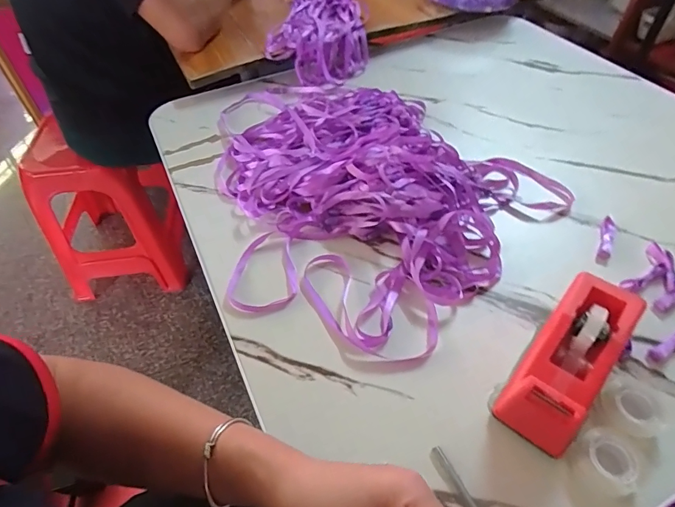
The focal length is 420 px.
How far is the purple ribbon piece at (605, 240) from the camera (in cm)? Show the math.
Opposite edges: (610, 215), (603, 265)
Physical size ≈ 5.9 cm
Size in pixels = √((610 − 603)² + (265 − 215)²) = 50 px
Depth = focal length × physical size ÷ size in pixels = 420 × 5.9 ÷ 50 = 49.6 cm
